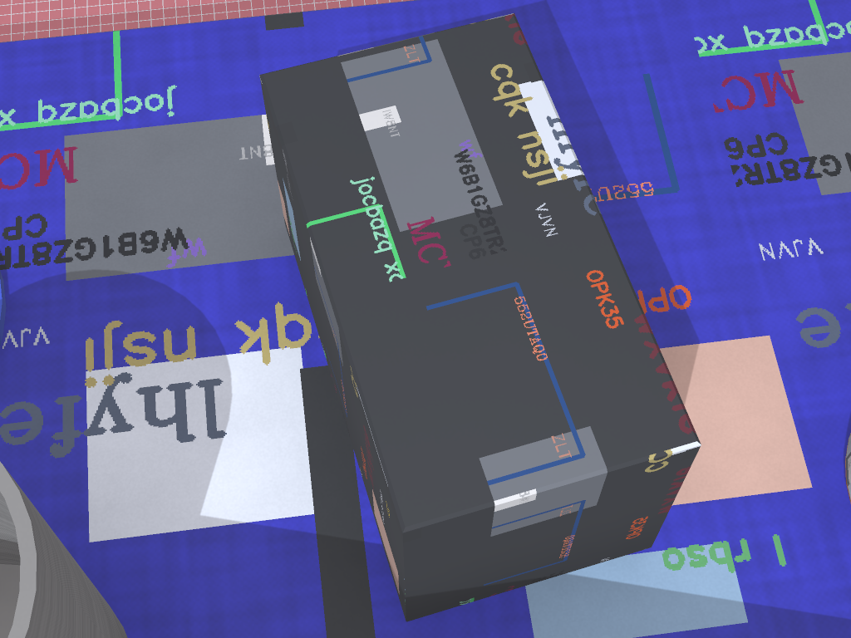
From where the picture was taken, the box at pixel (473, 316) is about thirty centimetres away.
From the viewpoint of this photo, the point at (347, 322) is thirty centimetres away.
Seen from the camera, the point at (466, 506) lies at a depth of twenty-eight centimetres.
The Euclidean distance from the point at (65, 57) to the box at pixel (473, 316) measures twenty centimetres.
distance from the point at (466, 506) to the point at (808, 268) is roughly sixteen centimetres
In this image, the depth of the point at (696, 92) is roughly forty-two centimetres.
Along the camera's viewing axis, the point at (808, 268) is thirty-nine centimetres out.
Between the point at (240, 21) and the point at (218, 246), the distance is eight centimetres.
